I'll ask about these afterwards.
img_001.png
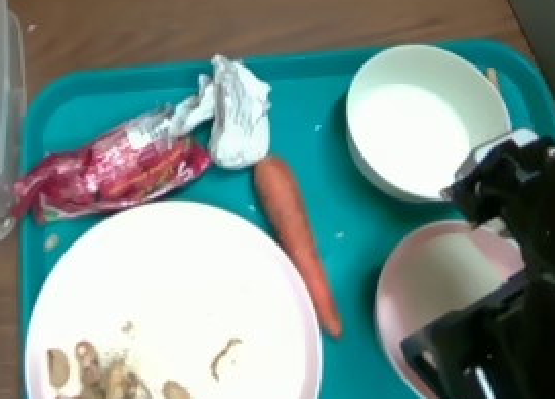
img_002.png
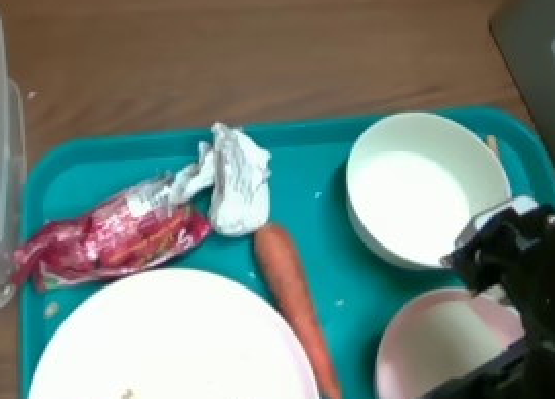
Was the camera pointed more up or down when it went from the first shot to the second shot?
up
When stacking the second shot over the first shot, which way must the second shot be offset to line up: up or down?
up
